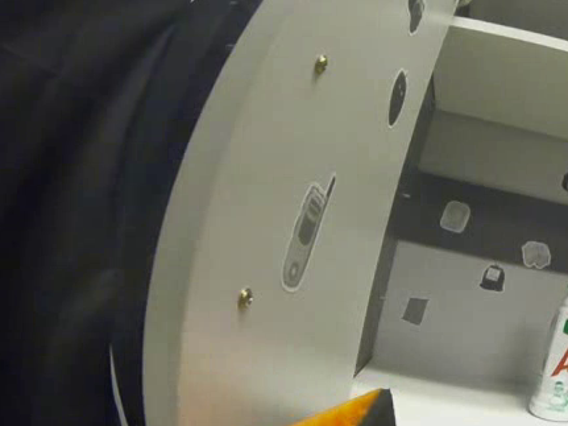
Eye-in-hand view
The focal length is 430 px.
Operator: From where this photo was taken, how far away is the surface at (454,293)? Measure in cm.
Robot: Approximately 56.1 cm.
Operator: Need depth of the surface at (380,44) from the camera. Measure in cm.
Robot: Approximately 20.1 cm.
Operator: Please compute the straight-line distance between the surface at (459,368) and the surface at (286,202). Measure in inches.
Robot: Approximately 20.7 in.
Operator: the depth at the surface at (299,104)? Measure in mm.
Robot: Approximately 148 mm.
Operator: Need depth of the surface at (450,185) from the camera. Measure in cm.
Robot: Approximately 58.1 cm.
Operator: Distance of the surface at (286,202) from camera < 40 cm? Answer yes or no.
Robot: Yes.
